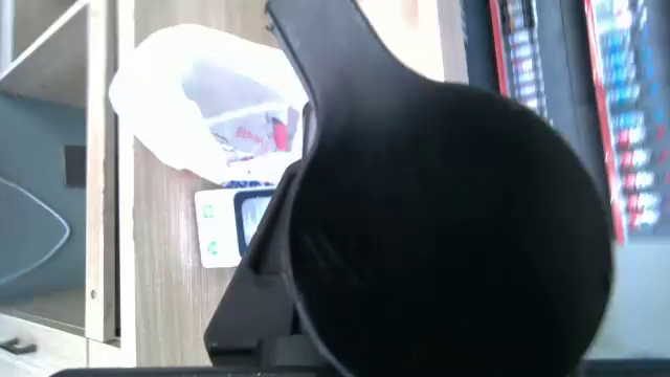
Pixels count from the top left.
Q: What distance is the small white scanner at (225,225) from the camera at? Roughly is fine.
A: 16 inches
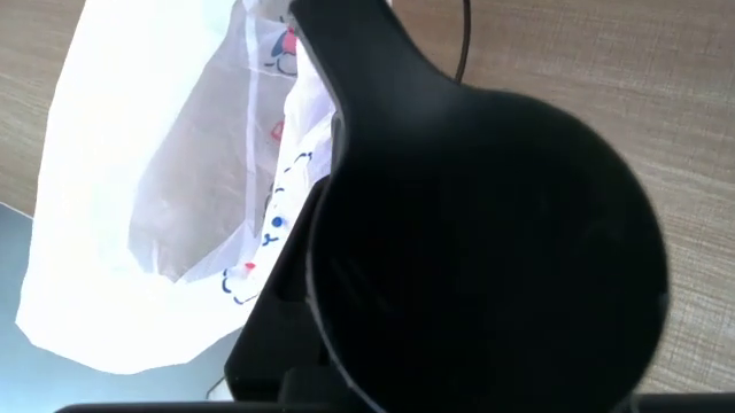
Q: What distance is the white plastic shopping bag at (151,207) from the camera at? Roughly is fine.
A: 13 inches
